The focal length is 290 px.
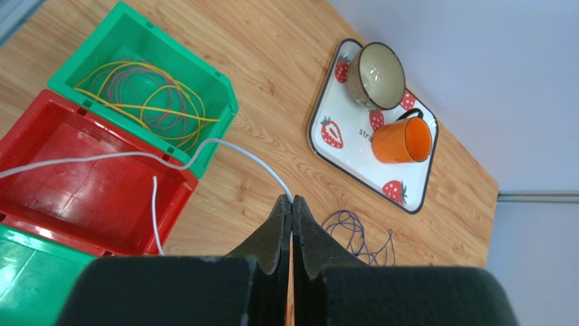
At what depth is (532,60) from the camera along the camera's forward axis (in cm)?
52.8

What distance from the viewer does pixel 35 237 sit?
0.851 ft

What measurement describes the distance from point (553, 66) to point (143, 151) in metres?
0.682

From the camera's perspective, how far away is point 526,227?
88.1 cm

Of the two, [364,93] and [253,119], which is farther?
[364,93]

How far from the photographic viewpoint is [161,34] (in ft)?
1.087

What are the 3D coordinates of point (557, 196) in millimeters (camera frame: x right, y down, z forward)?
(770, 89, 846)

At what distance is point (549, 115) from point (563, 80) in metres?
0.105

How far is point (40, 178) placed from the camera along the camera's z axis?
0.322 metres

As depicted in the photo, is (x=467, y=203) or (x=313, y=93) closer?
(x=313, y=93)

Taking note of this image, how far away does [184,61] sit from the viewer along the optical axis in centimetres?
35.5

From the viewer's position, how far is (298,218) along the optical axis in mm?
109

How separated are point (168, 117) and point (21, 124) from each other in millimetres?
161

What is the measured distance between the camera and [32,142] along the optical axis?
0.956 ft

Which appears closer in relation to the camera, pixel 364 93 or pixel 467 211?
pixel 364 93

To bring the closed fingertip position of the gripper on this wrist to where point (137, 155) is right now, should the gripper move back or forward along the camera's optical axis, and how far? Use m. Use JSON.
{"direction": "forward", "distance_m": 0.183}

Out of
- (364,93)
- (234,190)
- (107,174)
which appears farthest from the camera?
(364,93)

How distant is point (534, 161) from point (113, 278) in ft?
3.257

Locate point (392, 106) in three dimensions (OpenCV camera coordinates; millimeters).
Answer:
(193, -116, 570)

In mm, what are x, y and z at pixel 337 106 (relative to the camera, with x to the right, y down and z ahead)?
(86, -115, 574)

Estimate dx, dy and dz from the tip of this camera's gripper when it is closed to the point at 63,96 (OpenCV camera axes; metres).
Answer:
(-0.220, -0.085, 0.129)

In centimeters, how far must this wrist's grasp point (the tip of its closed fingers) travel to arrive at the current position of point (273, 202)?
33.9

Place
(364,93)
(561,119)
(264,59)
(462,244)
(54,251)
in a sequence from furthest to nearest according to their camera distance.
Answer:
(462,244)
(561,119)
(364,93)
(264,59)
(54,251)

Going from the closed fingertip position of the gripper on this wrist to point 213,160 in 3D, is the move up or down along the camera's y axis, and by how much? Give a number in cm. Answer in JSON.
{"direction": "up", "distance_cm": 2.7}

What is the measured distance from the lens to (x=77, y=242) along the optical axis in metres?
0.276

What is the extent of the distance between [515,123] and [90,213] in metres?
0.843

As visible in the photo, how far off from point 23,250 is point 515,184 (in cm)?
113.9
